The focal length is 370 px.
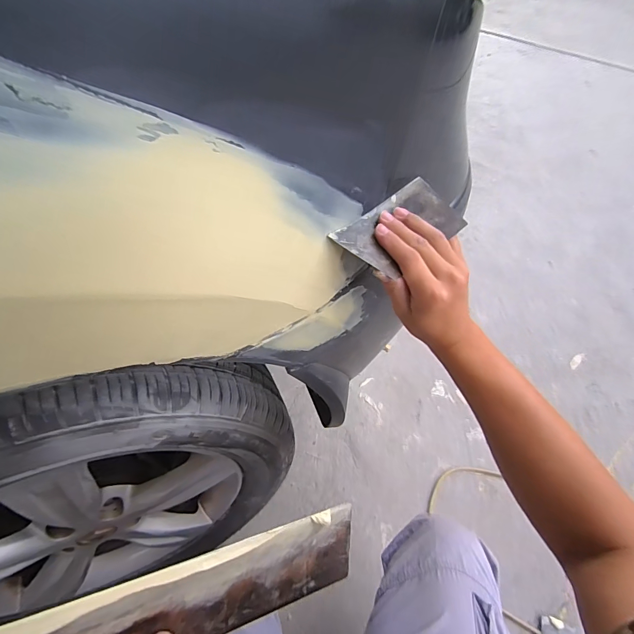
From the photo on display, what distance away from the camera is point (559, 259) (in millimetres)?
1398

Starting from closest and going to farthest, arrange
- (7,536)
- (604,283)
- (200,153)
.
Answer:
(200,153)
(7,536)
(604,283)

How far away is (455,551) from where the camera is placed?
0.59m

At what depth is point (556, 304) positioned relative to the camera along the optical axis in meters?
1.27

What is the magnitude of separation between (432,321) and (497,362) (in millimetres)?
84

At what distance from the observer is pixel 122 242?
0.24m

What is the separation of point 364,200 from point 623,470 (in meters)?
1.03

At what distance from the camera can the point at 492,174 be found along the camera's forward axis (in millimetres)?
1807

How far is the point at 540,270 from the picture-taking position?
137.5 centimetres

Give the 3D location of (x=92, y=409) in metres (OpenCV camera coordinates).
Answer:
(-0.237, 0.097, 0.393)

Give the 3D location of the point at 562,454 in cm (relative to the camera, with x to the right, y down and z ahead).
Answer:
(21.6, 12.1, 32.8)

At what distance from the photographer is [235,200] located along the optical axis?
0.28 m

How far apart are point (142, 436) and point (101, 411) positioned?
5.8cm

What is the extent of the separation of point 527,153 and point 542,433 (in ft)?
6.69

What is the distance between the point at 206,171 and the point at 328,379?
0.33 meters

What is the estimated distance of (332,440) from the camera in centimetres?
100.0

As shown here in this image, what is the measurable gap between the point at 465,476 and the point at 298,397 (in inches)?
18.57

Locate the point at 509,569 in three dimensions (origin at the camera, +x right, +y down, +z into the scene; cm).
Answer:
(41.0, 53.8, 79.4)

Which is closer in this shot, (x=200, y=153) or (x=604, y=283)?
(x=200, y=153)

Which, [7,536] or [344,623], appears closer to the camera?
[7,536]

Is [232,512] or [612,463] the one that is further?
[612,463]

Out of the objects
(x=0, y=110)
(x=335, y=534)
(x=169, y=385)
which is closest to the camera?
(x=0, y=110)

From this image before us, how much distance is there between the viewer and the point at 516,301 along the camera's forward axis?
1295mm
